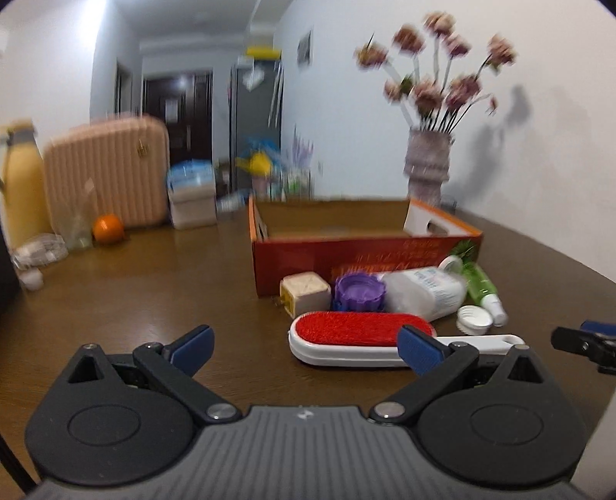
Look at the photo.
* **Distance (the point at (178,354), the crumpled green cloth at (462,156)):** not in the image
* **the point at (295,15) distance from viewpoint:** 214.9 centimeters
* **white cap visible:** yes
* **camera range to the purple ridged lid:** 29.3 centimeters
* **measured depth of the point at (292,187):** 218.3 centimeters
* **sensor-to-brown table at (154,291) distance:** 33.3 centimeters
